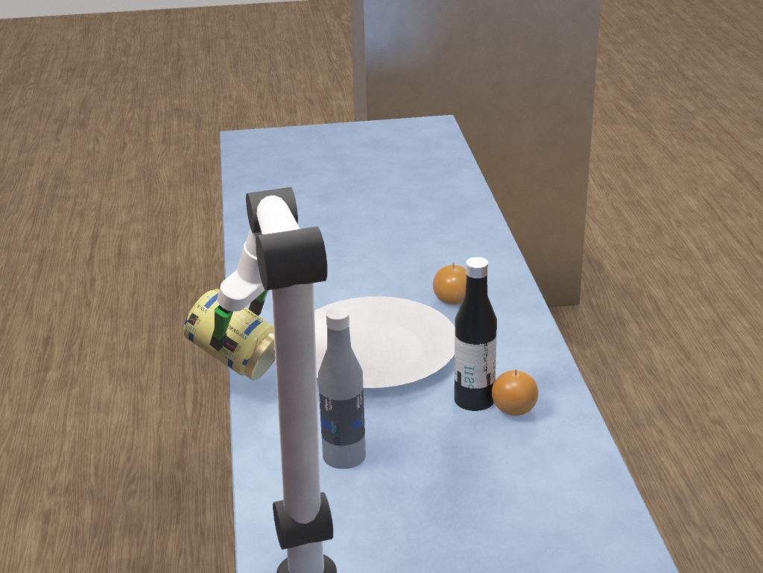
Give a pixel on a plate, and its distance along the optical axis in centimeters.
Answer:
(391,339), 191.5 centimeters

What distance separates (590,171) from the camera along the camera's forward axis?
4125 mm

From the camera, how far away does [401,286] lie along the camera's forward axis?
6.781ft

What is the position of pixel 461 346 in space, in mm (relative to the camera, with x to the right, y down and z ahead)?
(114, 85, 1703)

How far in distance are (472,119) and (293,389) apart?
6.239 feet

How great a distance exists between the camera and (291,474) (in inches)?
51.70

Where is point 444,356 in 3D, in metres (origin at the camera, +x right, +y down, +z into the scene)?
(0.097, 0.107, 1.844)

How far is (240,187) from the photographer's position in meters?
2.430

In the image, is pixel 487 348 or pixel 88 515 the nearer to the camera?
pixel 487 348

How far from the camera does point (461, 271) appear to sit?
198.3 centimetres

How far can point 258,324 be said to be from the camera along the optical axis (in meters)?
1.737

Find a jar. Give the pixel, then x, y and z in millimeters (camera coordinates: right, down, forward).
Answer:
(240, 340), at (-203, 78, 1721)

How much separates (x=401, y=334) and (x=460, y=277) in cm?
14.4

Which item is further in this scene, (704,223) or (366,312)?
(704,223)

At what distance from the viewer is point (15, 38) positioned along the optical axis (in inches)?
218.01

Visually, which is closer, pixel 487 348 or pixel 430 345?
pixel 487 348

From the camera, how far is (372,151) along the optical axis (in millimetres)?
2571

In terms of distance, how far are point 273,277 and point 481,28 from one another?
6.289 ft

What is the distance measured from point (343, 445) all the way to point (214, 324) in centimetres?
25.3
